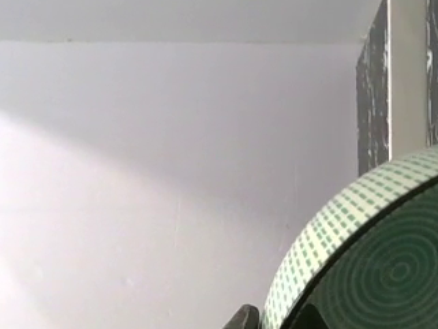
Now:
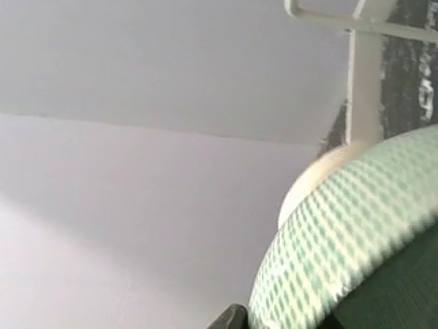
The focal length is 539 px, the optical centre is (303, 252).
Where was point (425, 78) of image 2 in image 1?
out of view
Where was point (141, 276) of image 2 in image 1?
[191, 199]
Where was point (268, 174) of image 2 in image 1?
[309, 79]
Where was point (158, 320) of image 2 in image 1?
[213, 241]
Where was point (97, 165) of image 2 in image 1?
[134, 89]
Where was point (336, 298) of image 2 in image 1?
moved
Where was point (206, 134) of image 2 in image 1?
[241, 43]
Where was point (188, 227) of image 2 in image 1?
[233, 144]
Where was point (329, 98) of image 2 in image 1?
out of view
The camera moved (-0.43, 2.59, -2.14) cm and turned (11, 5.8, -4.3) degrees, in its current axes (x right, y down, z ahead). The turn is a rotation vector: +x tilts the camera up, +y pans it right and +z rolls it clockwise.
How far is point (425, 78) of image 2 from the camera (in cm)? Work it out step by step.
Same point in image 1: out of view, so can't triangulate
Depth by eye: about 46.1 cm
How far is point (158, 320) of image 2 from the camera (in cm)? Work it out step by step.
Same point in image 1: (213, 241)
Lens distortion: small
Without the rotation = (213, 241) rotated by (-11, -5.8, 4.3) degrees = (151, 337)
Shift in y = 337 - 320 = 17 px
Pixels from centre = 337 - 252 = 85 px
Depth = (focal length * move down - pixels from centre * move ahead) / shift = (539 * 2.59 - 85 * (-2.14)) / 17 = (1396.01 - (-181.9)) / 17 = 1577.91 / 17 = 92.8 cm
